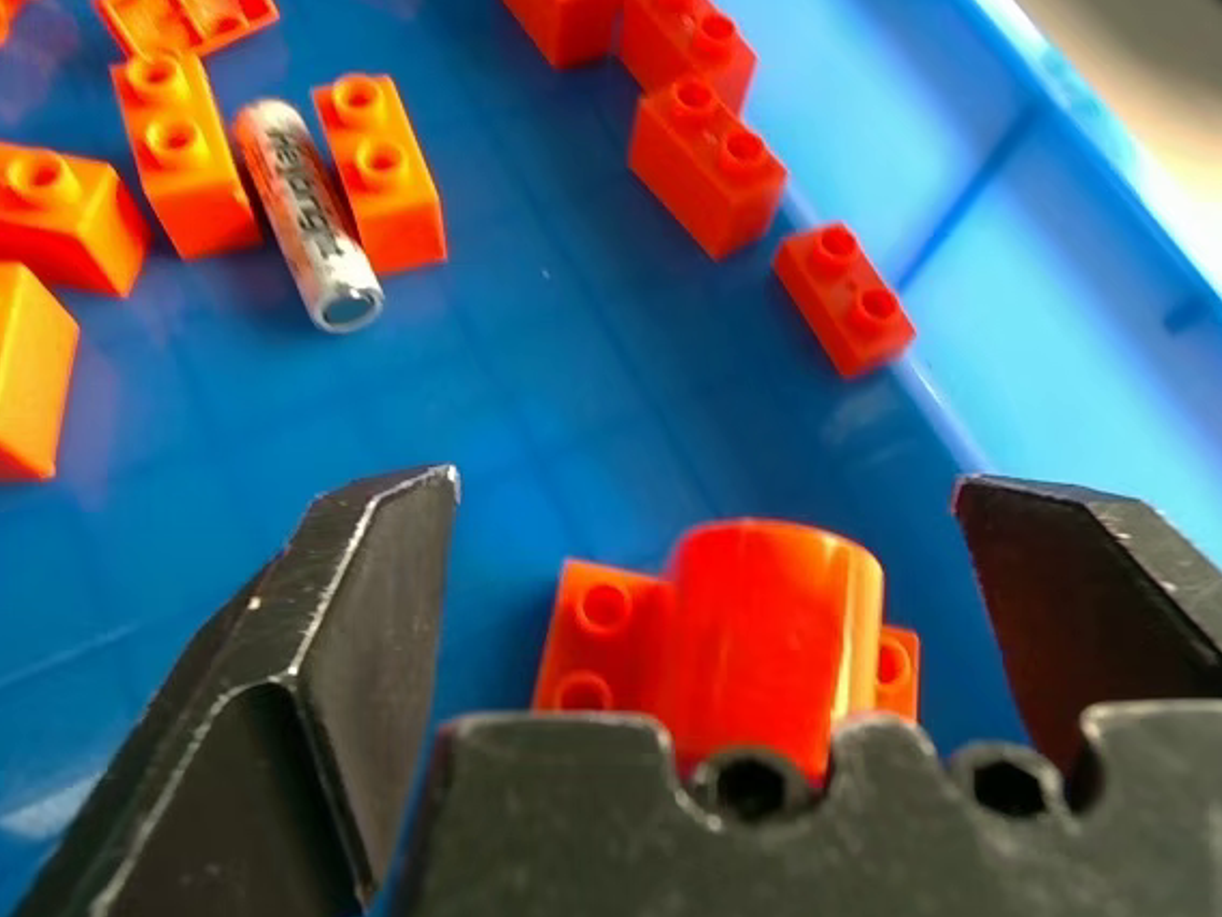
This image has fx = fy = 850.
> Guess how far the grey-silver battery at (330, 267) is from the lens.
Approximately 15.3 cm.
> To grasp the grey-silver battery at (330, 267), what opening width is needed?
Maybe 1.3 cm.
